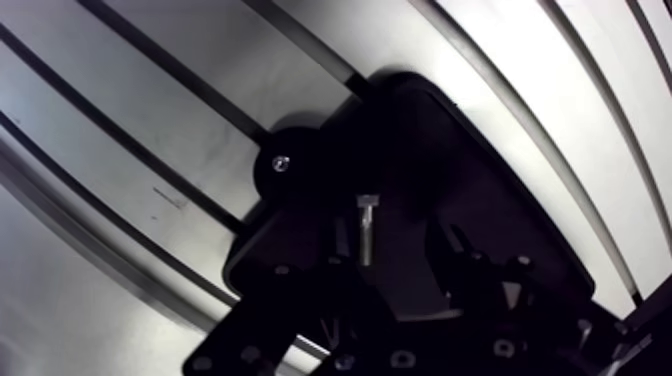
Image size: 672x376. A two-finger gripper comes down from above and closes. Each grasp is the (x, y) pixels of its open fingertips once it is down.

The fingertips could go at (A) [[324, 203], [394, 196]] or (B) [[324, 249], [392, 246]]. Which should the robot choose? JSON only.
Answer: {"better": "A", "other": "misses"}

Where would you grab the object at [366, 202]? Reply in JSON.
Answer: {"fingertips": [[360, 255], [376, 153]]}

